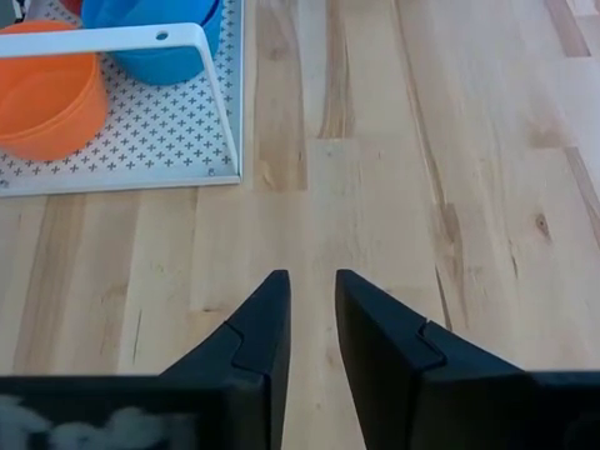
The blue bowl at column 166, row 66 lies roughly 0.297 metres from the fingertips.
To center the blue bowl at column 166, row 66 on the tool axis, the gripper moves 0.108 metres to the left and 0.059 metres up.
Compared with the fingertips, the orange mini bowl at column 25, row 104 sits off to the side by 0.227 metres to the left.
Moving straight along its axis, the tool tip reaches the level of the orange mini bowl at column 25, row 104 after 0.257 metres.
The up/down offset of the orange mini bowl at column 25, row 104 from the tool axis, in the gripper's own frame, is 0.030 metres up.
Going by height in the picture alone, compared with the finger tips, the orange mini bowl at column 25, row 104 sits higher.
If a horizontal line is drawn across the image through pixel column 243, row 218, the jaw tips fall below it.
